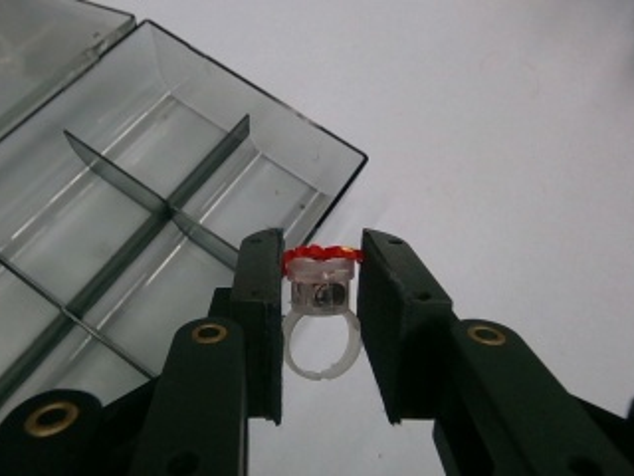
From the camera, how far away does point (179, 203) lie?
203 mm

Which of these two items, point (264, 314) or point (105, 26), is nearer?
point (264, 314)

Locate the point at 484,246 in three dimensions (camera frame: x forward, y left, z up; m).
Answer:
(0.233, -0.087, -0.005)

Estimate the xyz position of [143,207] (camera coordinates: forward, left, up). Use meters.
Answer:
(0.201, 0.084, 0.015)

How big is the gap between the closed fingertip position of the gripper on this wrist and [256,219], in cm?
10.7

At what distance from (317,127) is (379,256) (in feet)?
0.363

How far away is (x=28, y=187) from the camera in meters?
0.188

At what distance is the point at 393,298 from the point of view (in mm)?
81

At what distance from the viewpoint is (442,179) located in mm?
244

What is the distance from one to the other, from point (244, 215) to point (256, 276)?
0.135 metres

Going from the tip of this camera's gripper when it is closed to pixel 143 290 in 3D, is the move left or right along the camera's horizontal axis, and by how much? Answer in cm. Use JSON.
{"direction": "left", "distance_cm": 7.9}

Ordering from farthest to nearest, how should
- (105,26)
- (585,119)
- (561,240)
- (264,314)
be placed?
(585,119) → (561,240) → (105,26) → (264,314)

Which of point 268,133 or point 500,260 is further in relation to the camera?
point 500,260

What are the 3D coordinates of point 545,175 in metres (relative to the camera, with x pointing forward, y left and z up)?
(0.258, -0.131, 0.036)

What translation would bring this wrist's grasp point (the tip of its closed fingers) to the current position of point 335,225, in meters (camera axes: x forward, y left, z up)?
(0.108, -0.009, 0.014)

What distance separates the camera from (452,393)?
73 mm

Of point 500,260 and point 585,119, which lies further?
point 585,119

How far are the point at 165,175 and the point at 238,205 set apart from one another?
40 mm

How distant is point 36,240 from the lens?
0.620 ft

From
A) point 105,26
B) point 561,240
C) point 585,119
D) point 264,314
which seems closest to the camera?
point 264,314

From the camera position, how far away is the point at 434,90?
268 mm

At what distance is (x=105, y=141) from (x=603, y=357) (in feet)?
0.886

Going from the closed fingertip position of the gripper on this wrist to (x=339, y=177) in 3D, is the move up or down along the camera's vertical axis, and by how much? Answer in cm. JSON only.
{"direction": "up", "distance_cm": 3.6}

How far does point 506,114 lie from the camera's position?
0.887 feet

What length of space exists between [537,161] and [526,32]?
10.4cm

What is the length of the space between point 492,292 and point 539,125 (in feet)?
0.385

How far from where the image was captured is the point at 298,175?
0.225 metres
